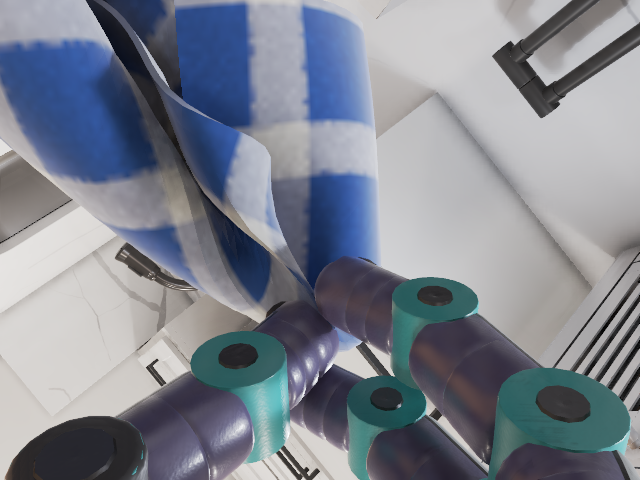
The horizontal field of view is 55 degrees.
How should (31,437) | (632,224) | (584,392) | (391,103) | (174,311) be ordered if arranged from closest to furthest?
(584,392) < (632,224) < (391,103) < (31,437) < (174,311)

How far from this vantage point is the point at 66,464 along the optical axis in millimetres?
76

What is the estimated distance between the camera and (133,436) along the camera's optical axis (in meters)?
0.081

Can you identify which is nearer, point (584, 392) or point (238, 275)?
point (584, 392)

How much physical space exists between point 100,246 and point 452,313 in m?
2.390

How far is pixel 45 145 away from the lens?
105 mm

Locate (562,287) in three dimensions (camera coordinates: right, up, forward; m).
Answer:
(0.353, -0.069, 0.890)

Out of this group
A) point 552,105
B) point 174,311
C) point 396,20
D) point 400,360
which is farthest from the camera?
point 174,311

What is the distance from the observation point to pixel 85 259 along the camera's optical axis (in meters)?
2.289

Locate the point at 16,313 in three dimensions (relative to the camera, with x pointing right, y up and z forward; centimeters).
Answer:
(-106.7, -25.8, 214.8)

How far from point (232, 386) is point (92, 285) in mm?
2340

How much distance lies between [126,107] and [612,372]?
0.604 meters

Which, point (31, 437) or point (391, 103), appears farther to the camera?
point (31, 437)

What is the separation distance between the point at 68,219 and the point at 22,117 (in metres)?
1.739

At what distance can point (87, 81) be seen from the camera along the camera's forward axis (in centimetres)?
10.1

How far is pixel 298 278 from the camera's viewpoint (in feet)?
0.364

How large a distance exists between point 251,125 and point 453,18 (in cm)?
76.6

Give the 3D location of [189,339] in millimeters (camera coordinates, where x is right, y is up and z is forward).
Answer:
(-377, -287, 1765)

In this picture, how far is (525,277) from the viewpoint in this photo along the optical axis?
0.868 meters

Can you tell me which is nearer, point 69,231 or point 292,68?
point 292,68

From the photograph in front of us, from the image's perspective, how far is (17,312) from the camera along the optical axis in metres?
2.150

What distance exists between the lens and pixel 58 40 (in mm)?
99

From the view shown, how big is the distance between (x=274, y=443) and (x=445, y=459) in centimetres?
2.7
